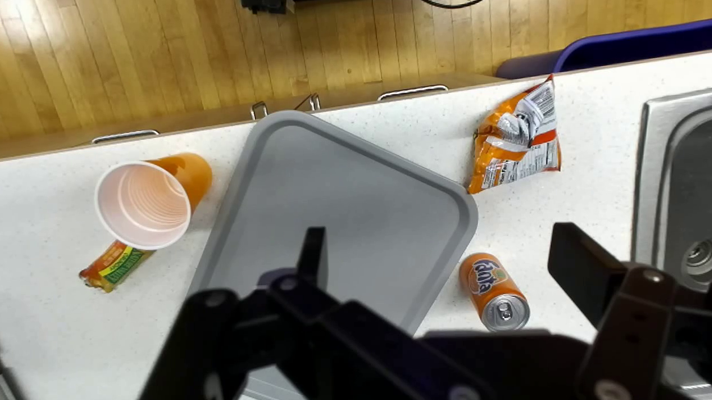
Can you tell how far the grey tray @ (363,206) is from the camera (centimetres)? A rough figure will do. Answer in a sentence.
The depth of the grey tray @ (363,206) is 53 centimetres.
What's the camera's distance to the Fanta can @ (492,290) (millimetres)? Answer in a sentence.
Looking through the camera, the Fanta can @ (492,290) is about 471 millimetres away.
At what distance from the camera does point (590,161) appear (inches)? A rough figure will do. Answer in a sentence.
Relative to the camera, point (590,161) sits at a depth of 20 inches.
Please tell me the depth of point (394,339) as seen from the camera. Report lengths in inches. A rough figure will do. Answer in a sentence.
Point (394,339) is at a depth of 3 inches.
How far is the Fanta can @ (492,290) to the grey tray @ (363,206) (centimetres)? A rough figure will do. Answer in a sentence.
Measured in 3D, the distance from the Fanta can @ (492,290) to the grey tray @ (363,206) is 18 centimetres.
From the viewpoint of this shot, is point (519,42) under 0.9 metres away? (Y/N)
N.
